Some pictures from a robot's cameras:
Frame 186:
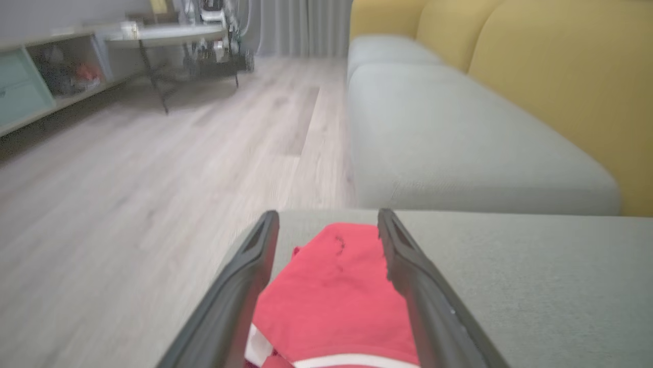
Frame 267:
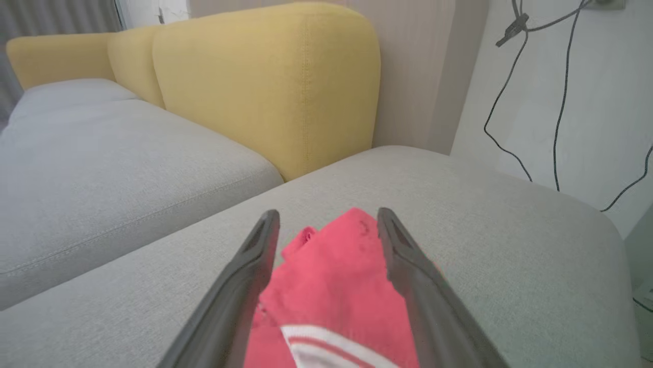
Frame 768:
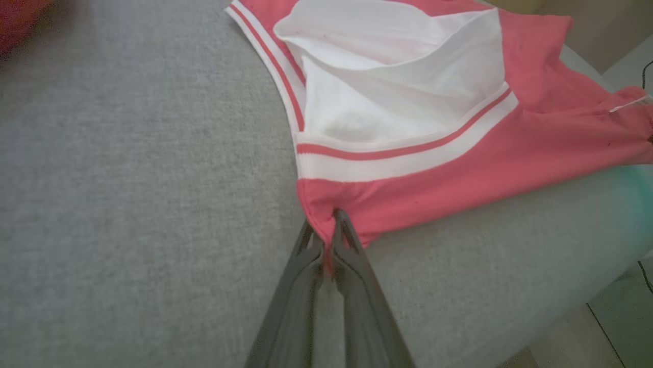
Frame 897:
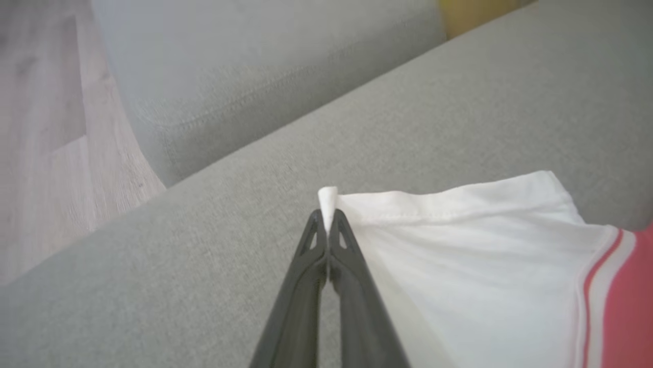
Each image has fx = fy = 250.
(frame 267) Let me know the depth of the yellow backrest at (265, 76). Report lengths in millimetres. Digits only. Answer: 589
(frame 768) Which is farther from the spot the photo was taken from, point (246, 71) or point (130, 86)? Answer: point (246, 71)
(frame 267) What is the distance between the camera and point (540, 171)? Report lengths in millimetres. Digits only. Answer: 712
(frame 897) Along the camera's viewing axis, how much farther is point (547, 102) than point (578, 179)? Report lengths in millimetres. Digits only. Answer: 42
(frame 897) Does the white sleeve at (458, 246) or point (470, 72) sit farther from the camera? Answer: point (470, 72)
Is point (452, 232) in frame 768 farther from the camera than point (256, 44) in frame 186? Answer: No.
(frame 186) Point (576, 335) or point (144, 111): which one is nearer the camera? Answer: point (576, 335)
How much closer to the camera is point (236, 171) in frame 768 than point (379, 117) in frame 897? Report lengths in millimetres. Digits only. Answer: 120
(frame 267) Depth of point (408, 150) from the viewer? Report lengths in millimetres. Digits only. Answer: 637
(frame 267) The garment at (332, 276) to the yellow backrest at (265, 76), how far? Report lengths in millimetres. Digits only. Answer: 567
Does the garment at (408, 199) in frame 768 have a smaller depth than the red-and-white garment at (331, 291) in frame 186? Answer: Yes.
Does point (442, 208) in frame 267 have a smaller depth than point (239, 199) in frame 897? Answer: No.
